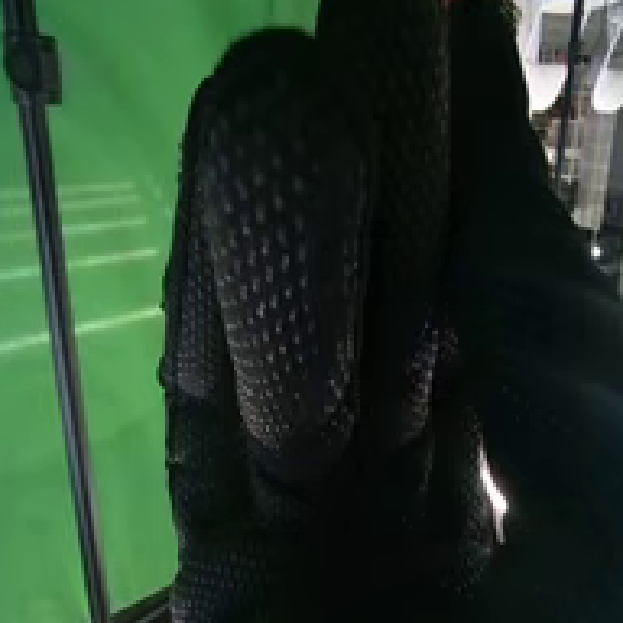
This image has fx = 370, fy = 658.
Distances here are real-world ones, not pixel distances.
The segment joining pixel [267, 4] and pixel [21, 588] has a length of 1.272 m.
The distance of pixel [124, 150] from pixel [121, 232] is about 0.132 m.
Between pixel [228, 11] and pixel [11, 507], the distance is 1.043 m.
